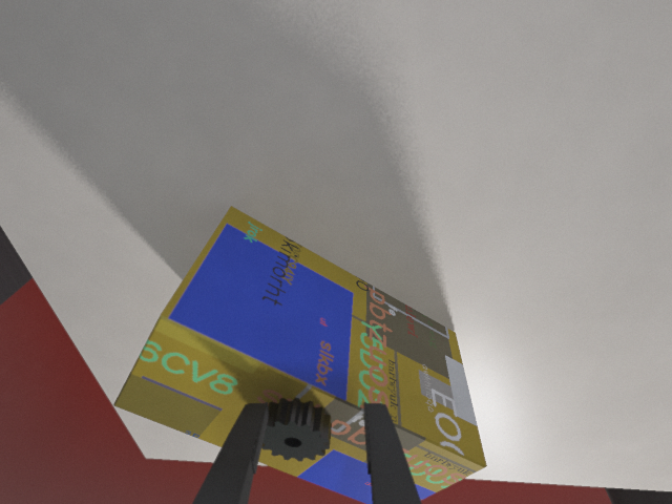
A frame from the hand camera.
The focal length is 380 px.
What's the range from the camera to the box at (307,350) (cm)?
15.4cm
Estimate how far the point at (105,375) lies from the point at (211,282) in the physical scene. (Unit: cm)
19.8cm
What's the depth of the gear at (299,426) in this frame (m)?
0.140m
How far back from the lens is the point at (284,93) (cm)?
16.0cm
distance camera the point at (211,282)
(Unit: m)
0.150m
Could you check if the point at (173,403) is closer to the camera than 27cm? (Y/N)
Y
